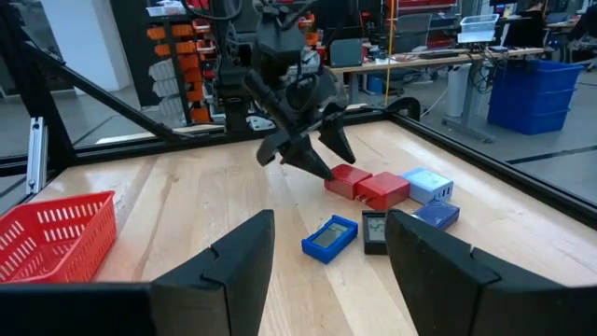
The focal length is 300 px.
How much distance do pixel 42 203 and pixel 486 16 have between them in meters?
2.923

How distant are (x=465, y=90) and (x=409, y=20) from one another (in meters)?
0.907

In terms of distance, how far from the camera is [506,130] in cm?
291.8

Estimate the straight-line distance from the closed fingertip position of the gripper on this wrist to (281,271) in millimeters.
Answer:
220

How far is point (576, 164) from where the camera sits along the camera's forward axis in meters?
2.199

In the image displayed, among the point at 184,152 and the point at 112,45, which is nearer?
the point at 184,152

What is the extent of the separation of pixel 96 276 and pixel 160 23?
2.464m

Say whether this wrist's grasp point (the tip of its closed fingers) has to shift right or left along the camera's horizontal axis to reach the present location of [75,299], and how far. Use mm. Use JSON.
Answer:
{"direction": "left", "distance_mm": 37}

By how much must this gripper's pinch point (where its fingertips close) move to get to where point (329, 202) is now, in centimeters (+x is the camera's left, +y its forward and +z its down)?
(-3.1, 31.2, 2.6)

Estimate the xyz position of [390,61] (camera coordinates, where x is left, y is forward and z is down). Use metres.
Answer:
(-0.698, 2.330, -0.838)

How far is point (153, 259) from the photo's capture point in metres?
0.339

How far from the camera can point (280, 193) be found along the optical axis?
45.4 cm

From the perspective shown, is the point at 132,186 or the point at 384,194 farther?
the point at 132,186

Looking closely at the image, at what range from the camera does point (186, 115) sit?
2556 millimetres

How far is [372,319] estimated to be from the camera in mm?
251

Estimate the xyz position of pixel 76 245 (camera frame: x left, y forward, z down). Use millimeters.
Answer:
(211, 284, 72)

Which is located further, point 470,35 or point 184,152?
point 470,35

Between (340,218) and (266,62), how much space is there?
0.222 meters

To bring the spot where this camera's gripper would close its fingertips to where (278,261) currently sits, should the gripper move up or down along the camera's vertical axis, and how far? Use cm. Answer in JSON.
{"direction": "down", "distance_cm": 8.0}

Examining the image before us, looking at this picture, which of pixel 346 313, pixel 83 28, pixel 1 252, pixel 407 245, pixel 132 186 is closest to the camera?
pixel 407 245

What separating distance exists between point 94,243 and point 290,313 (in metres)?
0.225

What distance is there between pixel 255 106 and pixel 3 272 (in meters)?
0.500

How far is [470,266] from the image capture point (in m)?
0.064

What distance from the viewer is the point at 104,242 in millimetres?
346

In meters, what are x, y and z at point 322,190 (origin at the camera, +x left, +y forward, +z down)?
(-0.033, 0.453, 0.032)

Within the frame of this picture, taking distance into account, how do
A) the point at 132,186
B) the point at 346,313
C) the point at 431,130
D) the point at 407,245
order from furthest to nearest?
the point at 431,130 > the point at 132,186 > the point at 346,313 > the point at 407,245

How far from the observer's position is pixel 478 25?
2371 mm
